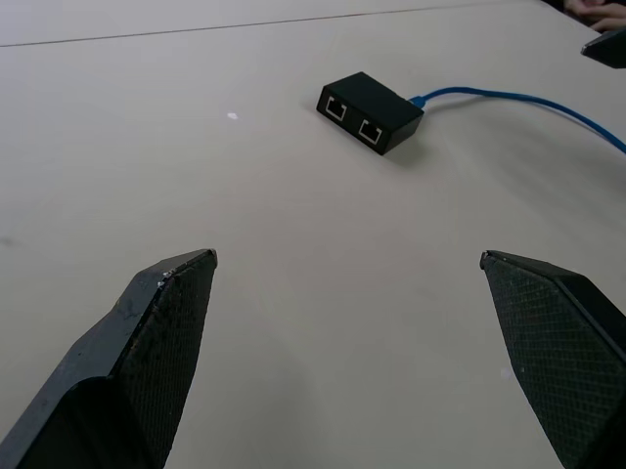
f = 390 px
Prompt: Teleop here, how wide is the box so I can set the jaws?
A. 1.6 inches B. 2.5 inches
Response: B

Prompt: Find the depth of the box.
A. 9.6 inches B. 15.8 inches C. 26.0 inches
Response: A

